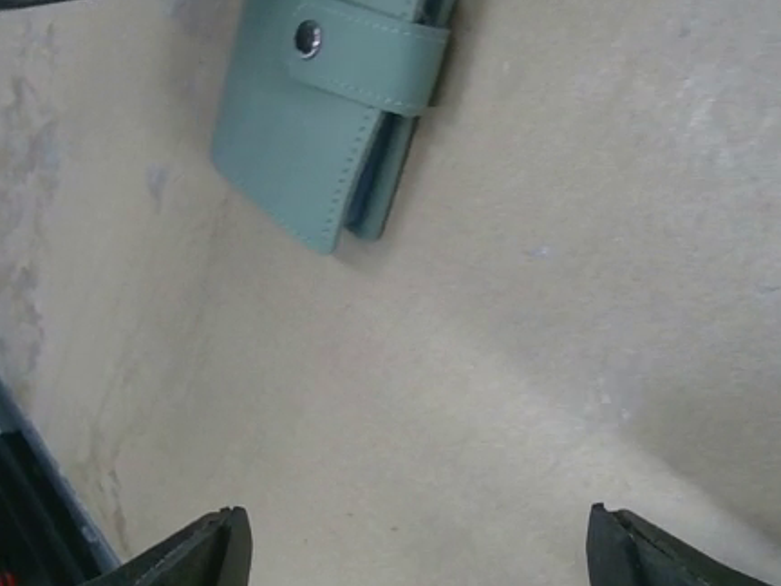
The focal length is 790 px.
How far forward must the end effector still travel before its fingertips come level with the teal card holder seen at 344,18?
Still 4.7 inches.

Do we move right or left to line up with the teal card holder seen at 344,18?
Left, that's it.

